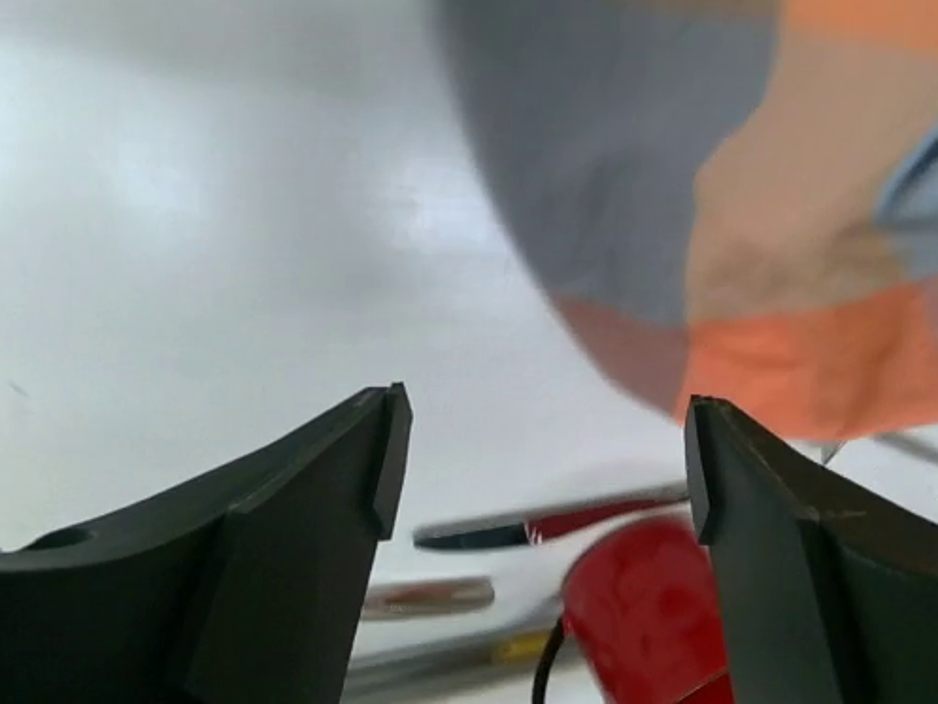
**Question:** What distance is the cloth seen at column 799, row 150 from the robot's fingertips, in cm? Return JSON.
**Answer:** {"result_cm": 15}

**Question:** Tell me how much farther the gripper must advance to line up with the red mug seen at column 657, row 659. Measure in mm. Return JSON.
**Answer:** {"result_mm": 12}

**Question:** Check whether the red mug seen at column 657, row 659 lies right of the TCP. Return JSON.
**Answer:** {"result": true}

